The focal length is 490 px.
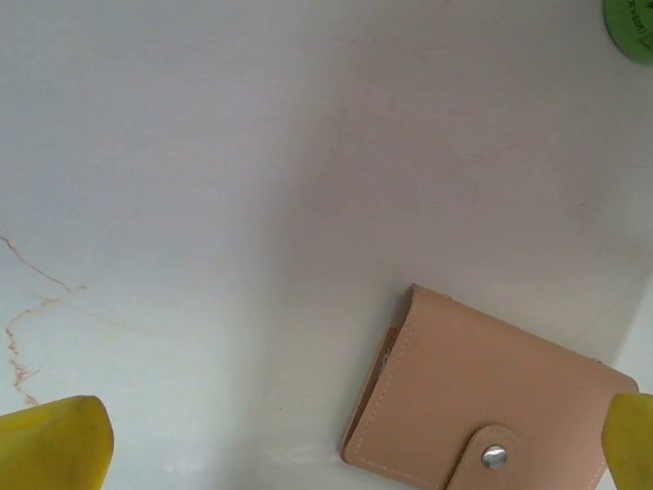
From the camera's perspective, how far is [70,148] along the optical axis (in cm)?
18.0

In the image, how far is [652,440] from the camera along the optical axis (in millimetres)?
78

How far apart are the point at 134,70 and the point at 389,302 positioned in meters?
0.13

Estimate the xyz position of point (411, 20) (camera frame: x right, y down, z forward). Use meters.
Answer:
(0.034, -0.089, 0.192)

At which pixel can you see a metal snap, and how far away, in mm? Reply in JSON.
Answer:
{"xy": [493, 455], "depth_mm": 184}

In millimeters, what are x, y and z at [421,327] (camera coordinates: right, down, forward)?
(35, 30, 180)

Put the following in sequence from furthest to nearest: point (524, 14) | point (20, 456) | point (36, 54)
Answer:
point (524, 14) > point (36, 54) > point (20, 456)

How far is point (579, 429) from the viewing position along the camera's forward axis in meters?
0.19

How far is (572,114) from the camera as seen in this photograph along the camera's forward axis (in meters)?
0.20

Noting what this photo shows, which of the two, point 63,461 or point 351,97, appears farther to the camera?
point 351,97

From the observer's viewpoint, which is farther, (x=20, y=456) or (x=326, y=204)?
(x=326, y=204)

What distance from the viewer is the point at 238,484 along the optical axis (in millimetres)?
198

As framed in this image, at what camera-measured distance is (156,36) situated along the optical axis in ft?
0.59

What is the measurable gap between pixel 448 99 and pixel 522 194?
0.05 meters

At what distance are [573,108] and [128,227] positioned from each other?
7.35 inches

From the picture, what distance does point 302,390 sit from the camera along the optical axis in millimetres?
198

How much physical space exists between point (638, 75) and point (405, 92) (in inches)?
4.20

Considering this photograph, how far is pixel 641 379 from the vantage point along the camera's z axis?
21.9 cm
